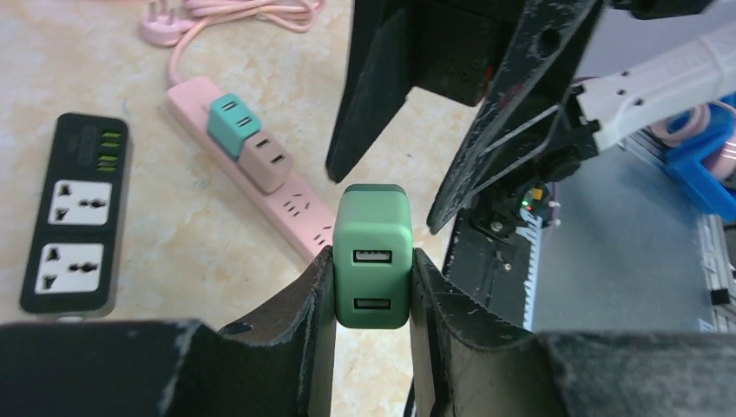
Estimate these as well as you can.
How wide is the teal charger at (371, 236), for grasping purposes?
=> 0.025m
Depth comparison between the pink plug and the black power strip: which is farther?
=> the pink plug
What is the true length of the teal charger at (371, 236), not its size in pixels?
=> 0.051m
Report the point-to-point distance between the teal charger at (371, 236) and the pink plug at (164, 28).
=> 0.385m
